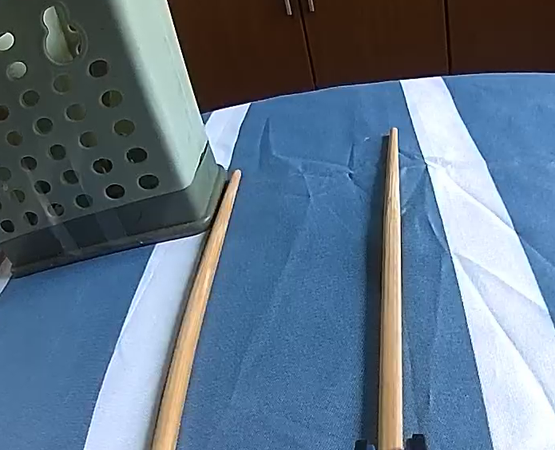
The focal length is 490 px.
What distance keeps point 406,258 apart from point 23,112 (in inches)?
6.69

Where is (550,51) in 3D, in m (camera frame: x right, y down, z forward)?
(0.716, -0.528, 1.174)

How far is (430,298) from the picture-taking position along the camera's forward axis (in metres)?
0.156

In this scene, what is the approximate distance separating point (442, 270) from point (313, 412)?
69 millimetres

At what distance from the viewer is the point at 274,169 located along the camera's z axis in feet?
0.824

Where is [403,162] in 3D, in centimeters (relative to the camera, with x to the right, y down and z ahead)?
(5.8, -3.1, 22.9)

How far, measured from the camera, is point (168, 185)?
0.212m

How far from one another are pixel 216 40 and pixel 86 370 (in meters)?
1.235

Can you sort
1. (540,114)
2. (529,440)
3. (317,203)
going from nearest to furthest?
(529,440) < (317,203) < (540,114)

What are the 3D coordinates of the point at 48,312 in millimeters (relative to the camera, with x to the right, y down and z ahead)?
(-109, 34, 212)

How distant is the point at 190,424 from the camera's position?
0.142 m

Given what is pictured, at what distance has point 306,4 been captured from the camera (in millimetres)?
1197

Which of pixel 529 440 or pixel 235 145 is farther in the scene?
pixel 235 145

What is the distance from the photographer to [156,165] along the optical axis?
20.6 cm

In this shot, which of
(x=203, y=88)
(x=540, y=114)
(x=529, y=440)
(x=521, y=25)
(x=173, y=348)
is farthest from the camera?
(x=203, y=88)

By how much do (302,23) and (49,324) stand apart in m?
1.185

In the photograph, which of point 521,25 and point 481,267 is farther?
point 521,25

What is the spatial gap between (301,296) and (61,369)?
10.1cm

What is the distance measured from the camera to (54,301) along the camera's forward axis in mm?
217

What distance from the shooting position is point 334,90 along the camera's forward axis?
0.319 m

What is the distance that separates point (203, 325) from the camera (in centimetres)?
17.4

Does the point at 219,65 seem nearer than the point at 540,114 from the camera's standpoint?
No

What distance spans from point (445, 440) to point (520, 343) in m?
0.041
